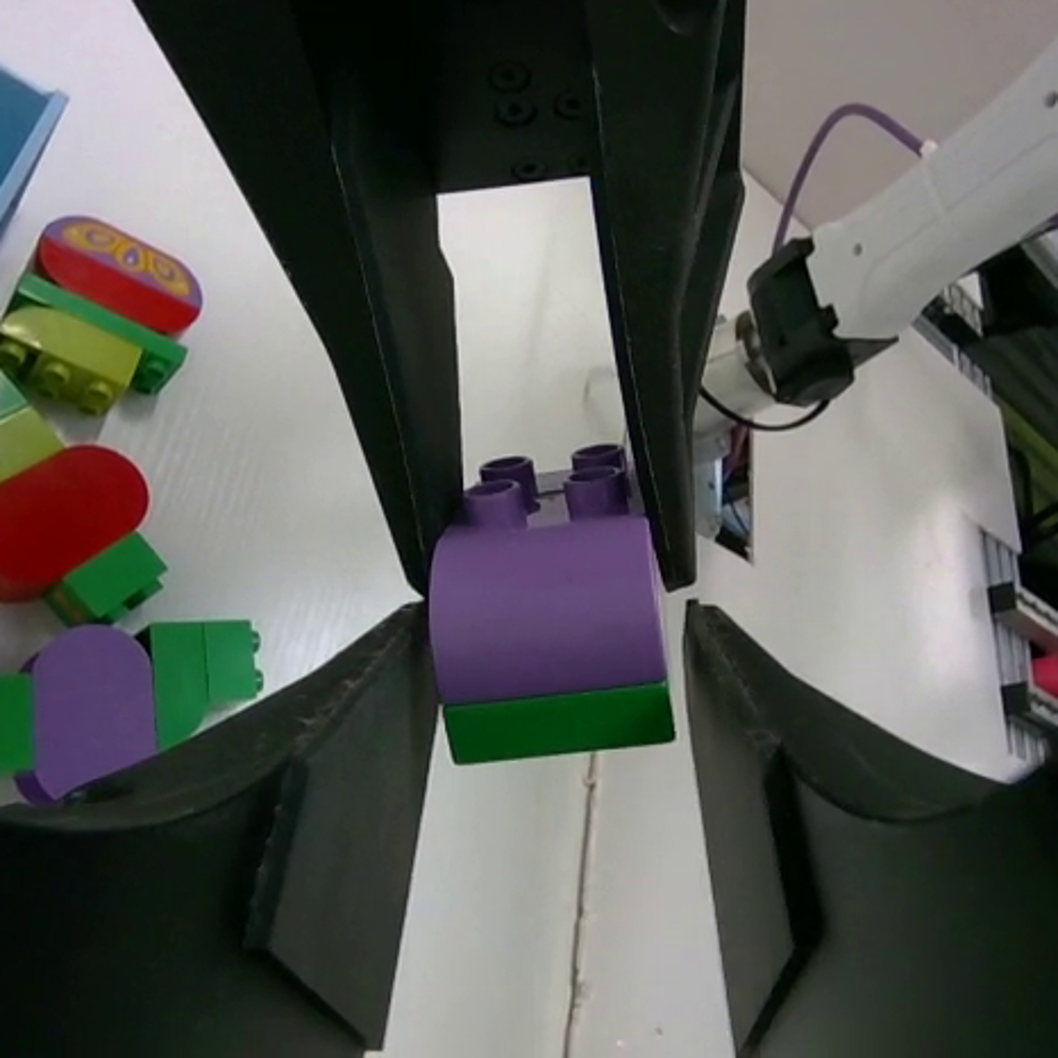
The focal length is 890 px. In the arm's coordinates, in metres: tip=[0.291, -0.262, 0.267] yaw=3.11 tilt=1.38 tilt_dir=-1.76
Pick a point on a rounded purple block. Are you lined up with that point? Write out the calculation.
Rounded purple block: at (94, 673)
Going straight down, the gripper lands at: (558, 624)
Error right in the picture ≈ -0.030 m
Error up in the picture ≈ 0.039 m, ignoring height (the point only appears below the landing spot because of the viewpoint)
Picture right, in the arm's axes = (cos(yaw), sin(yaw)) = (cos(3.11), sin(3.11)) = (-1.000, 0.032)
Picture up, in the arm's axes = (-sin(yaw), cos(yaw)) = (-0.032, -1.000)
Move = error right · picture right + error up · picture up = -0.030 · (-1.000, 0.032) + 0.039 · (-0.032, -1.000) = (0.029, -0.040) m
Target = tip + move = (0.291, -0.262) + (0.029, -0.040) = (0.320, -0.302) m
Distance to move = √(0.029² + (-0.040)²) = 0.049 m
Lined up (within 0.02 m)? 0.049 ≥ 0.02, so no
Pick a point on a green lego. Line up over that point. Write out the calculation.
Green lego: at (618, 716)
Going straight down, the gripper lands at: (558, 624)
Error right in the picture ≈ -0.006 m, ignoring height (the point only appears right of the landing spot because of the viewpoint)
Error up in the picture ≈ -0.020 m
Picture right, in the arm's axes = (cos(yaw), sin(yaw)) = (cos(3.11), sin(3.11)) = (-1.000, 0.032)
Picture up, in the arm's axes = (-sin(yaw), cos(yaw)) = (-0.032, -1.000)
Move = error right · picture right + error up · picture up = -0.006 · (-1.000, 0.032) + (-0.020) · (-0.032, -1.000) = (0.007, 0.020) m
Target = tip + move = (0.291, -0.262) + (0.007, 0.020) = (0.298, -0.242) m
Distance to move = √(0.007² + 0.020²) = 0.021 m
Already lined up (within 0.02 m)? 0.021 ≥ 0.02, so no
